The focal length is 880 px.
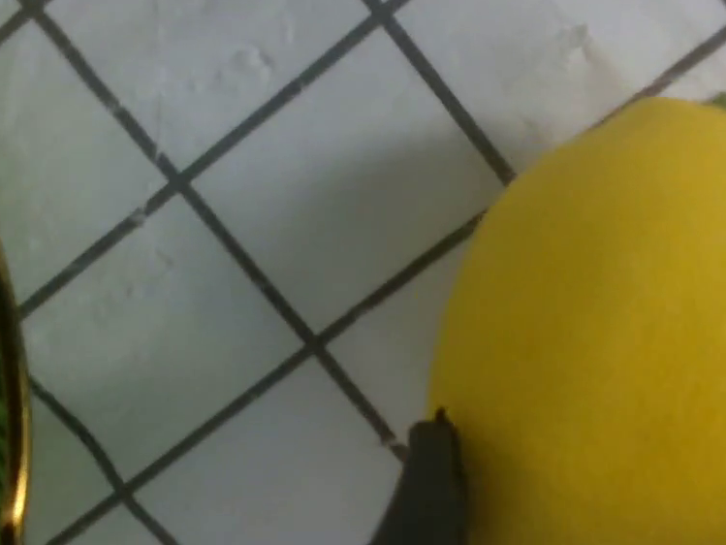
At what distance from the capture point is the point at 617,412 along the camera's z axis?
0.307 feet

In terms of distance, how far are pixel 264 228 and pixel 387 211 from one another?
0.080 feet

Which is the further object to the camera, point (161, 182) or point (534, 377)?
point (161, 182)

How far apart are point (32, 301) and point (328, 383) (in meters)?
0.06

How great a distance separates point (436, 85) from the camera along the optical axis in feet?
0.54

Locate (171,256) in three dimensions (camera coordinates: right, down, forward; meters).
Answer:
(-0.038, -0.003, 0.175)

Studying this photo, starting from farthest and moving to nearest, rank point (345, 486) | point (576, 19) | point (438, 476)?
point (345, 486)
point (576, 19)
point (438, 476)

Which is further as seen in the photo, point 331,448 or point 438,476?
point 331,448

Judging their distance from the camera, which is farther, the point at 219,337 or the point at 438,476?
the point at 219,337

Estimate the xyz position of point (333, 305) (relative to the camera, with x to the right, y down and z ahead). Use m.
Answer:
(-0.006, 0.007, 0.174)

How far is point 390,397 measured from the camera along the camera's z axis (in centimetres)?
17.7

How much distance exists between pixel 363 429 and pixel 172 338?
0.141 feet

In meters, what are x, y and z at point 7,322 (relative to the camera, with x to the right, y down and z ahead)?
(-0.069, 0.010, 0.172)

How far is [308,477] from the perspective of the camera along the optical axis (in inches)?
7.16

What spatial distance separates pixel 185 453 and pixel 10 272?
51 millimetres

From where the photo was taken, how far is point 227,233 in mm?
173

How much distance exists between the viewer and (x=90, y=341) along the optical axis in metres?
0.18

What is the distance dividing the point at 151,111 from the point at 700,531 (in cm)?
12.3

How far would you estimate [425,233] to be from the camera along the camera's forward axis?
0.557 feet

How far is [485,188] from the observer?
6.59 inches

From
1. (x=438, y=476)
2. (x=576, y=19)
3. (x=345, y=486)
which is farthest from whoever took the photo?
(x=345, y=486)

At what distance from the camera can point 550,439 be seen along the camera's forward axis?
98mm

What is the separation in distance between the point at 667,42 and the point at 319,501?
0.369ft
